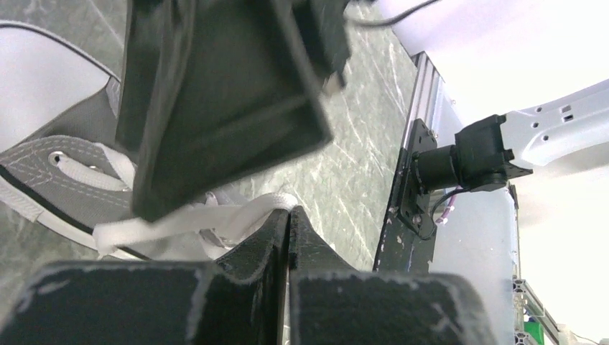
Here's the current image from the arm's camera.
- foreground pick, the point at (462, 228) vs the point at (243, 159): The point at (243, 159).
- foreground pick, the point at (36, 52) vs the point at (587, 84): The point at (36, 52).
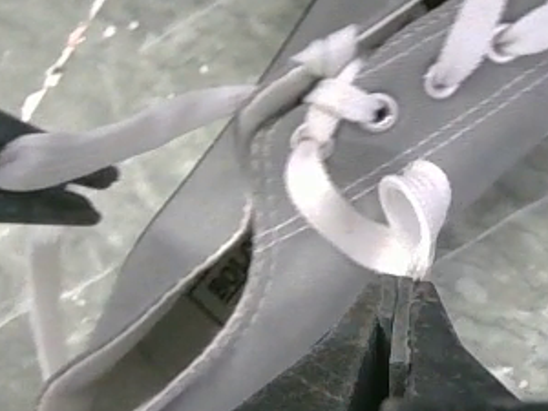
- foreground pick, the point at (357, 223) vs the point at (377, 309): The point at (377, 309).
- foreground pick, the point at (13, 340) vs the point at (413, 256): The point at (413, 256).
